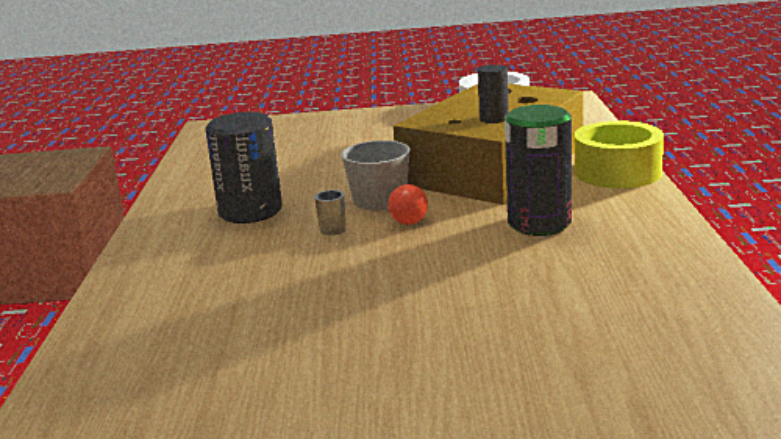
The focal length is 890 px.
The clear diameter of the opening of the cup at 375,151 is 7 cm.
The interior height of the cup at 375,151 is 5 cm.
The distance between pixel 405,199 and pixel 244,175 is 18 cm.
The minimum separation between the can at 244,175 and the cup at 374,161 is 7 cm.
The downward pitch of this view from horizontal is 24 deg.
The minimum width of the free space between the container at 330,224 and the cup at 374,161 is 4 cm.
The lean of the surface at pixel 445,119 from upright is 88 deg.
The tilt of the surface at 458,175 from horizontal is 90 deg.
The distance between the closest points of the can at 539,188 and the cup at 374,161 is 12 cm.
